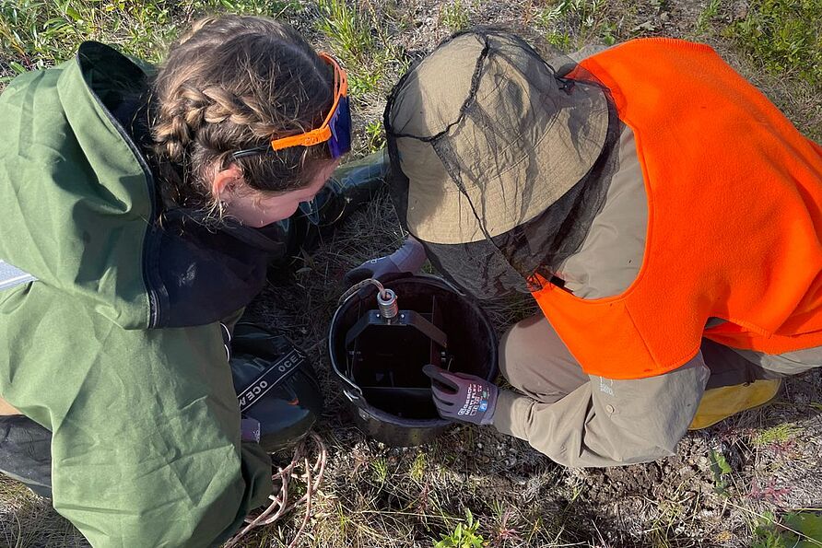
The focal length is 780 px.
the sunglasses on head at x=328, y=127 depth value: 104.6 cm.
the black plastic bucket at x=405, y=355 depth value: 161.6 cm.
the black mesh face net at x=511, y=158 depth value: 97.7 cm.
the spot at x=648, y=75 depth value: 106.9 cm.
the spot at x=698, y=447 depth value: 163.8 cm.
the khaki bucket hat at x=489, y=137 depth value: 96.5 cm.
